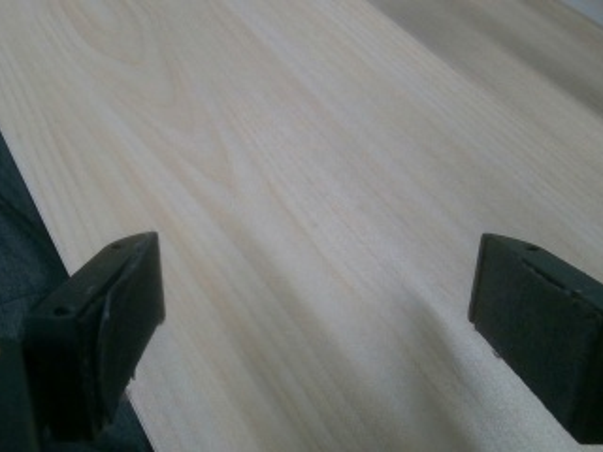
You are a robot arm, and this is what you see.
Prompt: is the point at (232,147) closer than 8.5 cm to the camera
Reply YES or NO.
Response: NO

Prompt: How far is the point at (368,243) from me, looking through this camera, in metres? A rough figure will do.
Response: 0.13 m

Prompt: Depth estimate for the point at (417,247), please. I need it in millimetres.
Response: 133 mm

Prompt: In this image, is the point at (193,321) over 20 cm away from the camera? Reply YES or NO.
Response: NO

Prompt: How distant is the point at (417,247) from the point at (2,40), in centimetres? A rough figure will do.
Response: 21 cm

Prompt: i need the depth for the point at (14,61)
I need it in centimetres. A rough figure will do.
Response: 18 cm

